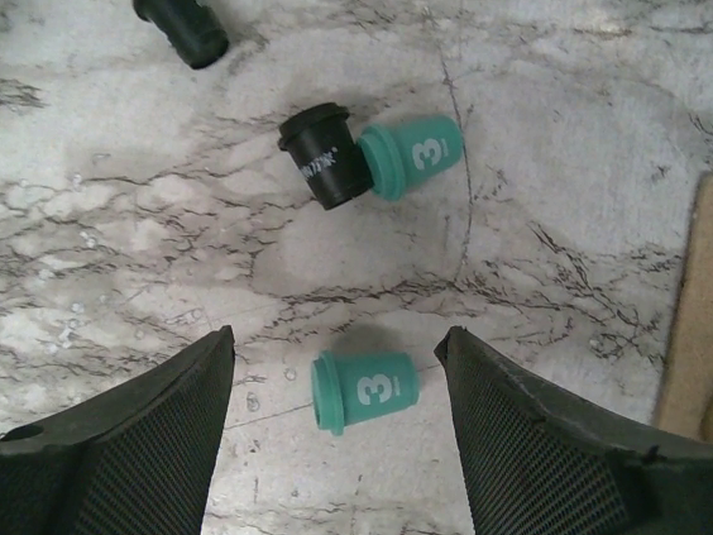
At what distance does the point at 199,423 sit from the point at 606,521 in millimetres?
84

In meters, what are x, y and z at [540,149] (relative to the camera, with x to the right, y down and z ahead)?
(0.093, -0.060, 0.255)

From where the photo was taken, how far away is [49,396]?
0.230 m

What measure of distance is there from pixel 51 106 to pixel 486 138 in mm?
224

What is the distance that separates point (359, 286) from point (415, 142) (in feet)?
0.236

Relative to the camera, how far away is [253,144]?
0.828 ft

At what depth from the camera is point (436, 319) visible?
9.46 inches

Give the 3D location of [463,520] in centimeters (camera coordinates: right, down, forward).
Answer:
(4.9, 11.7, 22.6)

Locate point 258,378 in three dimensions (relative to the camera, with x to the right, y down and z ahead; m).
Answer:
(-0.047, 0.053, 0.234)

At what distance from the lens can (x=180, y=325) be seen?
9.32 inches

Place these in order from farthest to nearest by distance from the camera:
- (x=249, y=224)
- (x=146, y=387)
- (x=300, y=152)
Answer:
(x=249, y=224) → (x=300, y=152) → (x=146, y=387)

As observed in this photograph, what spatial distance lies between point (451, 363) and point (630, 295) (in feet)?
0.491

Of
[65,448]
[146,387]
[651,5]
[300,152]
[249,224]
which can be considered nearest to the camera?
[65,448]

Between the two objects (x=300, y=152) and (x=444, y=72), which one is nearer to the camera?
(x=300, y=152)

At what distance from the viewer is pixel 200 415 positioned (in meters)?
0.112

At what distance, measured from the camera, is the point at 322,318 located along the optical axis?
0.239 metres

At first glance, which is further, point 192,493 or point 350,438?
point 350,438

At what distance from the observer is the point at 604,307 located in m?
0.243

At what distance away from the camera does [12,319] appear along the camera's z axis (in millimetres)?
235

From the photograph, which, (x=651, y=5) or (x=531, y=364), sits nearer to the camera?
(x=531, y=364)

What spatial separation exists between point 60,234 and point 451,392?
208 millimetres

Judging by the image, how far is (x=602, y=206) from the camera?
9.88 inches

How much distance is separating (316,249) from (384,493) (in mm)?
120
